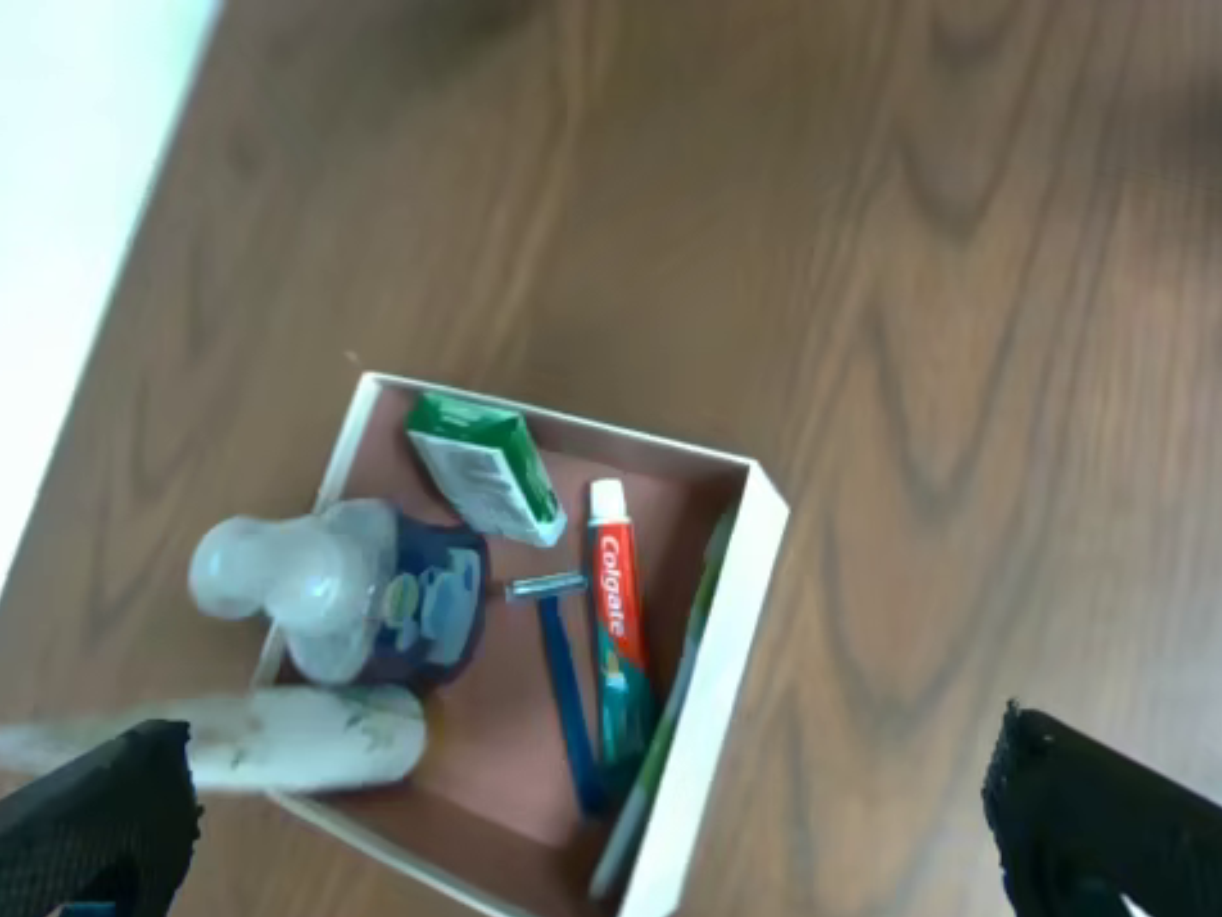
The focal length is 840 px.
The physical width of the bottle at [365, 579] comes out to 7.7 cm.
